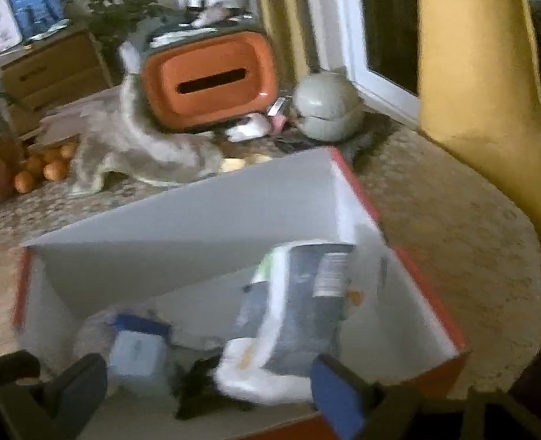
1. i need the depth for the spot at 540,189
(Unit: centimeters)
46.0 centimeters, roughly.
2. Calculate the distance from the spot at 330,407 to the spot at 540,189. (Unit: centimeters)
~48.3 centimeters
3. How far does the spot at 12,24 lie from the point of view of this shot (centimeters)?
156.3 centimeters, roughly.
